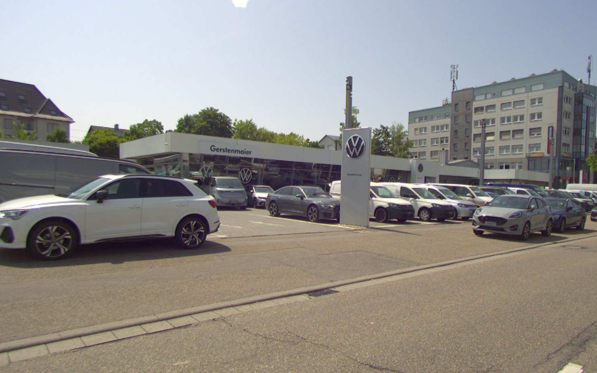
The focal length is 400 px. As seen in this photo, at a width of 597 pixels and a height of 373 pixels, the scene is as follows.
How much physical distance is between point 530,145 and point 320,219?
7751 centimetres

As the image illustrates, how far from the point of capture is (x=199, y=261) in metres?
7.73

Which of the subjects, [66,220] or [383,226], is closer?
[66,220]

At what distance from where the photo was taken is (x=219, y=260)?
308 inches

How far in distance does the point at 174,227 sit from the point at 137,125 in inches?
2982

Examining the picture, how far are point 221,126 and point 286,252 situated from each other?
71108mm

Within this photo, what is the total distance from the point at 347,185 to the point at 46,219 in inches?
421

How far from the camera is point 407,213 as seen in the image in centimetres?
1782

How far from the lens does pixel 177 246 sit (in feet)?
29.9

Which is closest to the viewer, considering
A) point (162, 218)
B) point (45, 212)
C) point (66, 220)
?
point (45, 212)

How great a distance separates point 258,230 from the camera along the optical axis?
1322cm

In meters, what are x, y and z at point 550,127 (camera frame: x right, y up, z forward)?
(48.37, 10.96, 76.21)

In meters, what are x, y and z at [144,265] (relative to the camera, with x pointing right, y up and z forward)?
(-2.77, -1.38, 7.17)

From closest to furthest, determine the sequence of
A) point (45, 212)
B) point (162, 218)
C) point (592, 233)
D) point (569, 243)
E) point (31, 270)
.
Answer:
point (31, 270)
point (45, 212)
point (162, 218)
point (569, 243)
point (592, 233)

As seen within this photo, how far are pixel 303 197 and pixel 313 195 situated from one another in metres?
1.46

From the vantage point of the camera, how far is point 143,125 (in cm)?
7724

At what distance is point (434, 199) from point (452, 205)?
39.6 inches

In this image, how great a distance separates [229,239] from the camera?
10672 mm

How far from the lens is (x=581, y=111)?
78.7 m

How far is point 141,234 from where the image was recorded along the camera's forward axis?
8.24m

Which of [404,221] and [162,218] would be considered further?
[404,221]

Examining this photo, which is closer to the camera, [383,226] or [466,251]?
[466,251]

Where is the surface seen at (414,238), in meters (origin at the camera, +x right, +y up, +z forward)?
(3.69, -1.59, 12.58)
